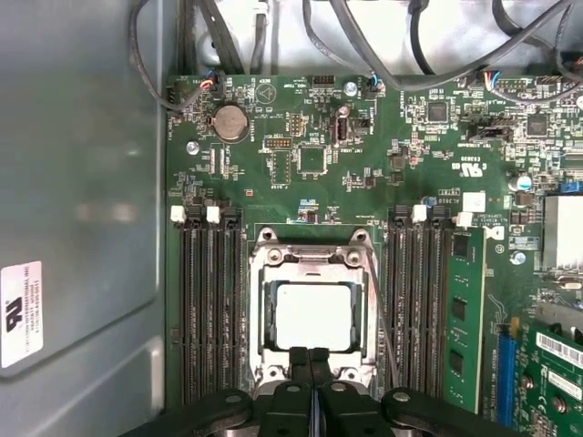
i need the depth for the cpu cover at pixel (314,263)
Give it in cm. 21.0 cm.
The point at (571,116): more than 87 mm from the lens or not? Yep.
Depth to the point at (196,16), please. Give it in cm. 23.1 cm.
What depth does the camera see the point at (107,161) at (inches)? 6.3 in.
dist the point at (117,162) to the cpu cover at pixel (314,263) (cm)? 11.6 cm.
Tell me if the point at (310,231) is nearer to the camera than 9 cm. Nope.
